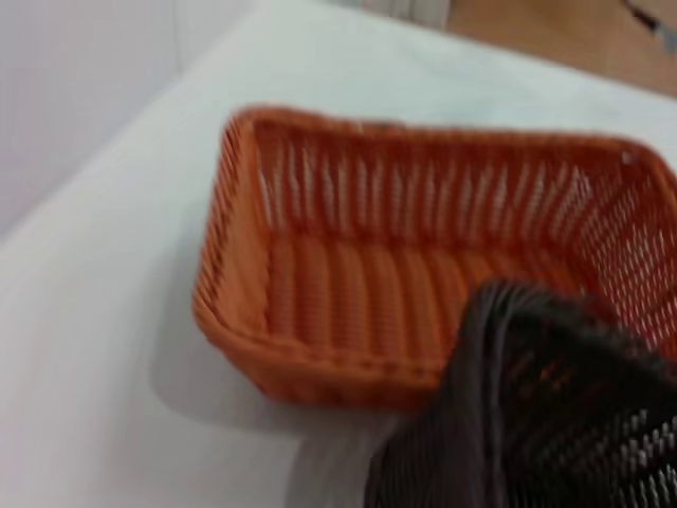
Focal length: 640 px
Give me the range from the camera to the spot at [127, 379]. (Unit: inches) Estimated at 14.9 in.
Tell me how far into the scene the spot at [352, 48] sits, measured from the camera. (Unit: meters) About 0.681 m from the camera.
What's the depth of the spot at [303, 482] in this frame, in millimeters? 345 mm, roughly.
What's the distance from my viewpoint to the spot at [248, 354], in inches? It's roughly 11.8 in from the lens.
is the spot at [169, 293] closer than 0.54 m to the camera yes
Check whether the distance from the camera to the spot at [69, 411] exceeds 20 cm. yes
